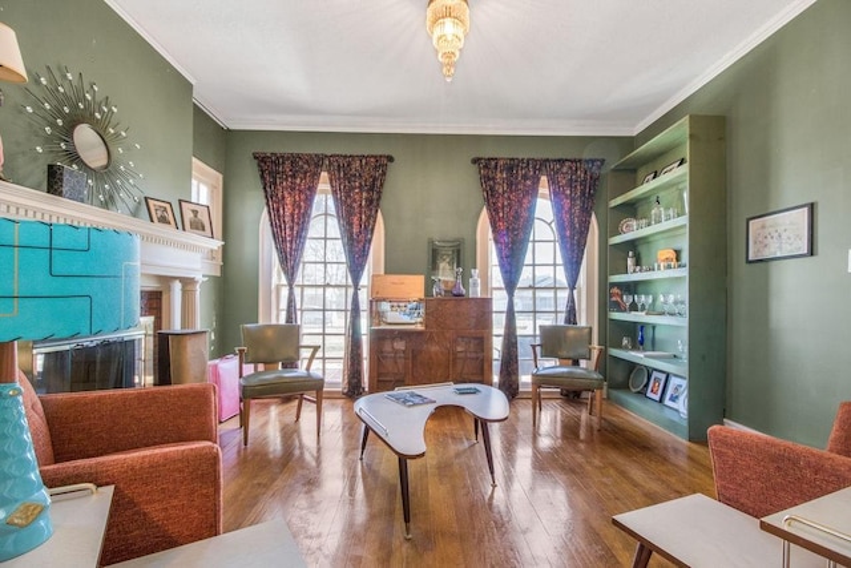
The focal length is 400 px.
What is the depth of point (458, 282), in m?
4.254
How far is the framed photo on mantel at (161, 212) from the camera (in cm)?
311.5
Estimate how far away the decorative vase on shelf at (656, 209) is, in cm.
386.3
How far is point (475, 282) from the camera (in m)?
4.359
